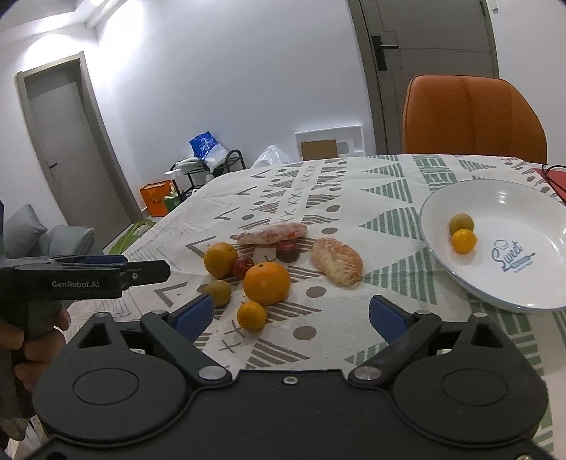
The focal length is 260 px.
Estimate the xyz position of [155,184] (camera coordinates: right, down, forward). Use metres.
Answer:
(-1.335, -0.482, 2.330)

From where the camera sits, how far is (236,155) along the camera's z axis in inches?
76.91

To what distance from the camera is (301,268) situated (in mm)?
271

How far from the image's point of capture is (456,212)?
25.2 centimetres

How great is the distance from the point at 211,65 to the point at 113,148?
55.75 inches

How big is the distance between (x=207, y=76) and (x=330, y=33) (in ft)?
3.110

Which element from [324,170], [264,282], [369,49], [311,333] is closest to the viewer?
[311,333]

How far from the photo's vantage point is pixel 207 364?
0.059 meters

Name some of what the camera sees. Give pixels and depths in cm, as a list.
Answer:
- bread roll (337, 261): 24.9 cm
- wrapped loaf (271, 233): 28.4 cm
- plate (502, 212): 23.5 cm
- chair (471, 117): 57.5 cm

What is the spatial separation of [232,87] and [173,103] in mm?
588

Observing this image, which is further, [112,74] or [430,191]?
[112,74]

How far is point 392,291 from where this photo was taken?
0.213 metres

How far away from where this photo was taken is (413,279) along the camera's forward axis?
217 millimetres

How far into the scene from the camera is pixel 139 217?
2527mm

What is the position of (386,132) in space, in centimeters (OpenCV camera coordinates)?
(60.6, -64.1, 151.6)

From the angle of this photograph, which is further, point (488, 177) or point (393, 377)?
point (488, 177)

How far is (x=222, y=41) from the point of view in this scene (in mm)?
1455

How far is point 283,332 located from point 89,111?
288.9 cm
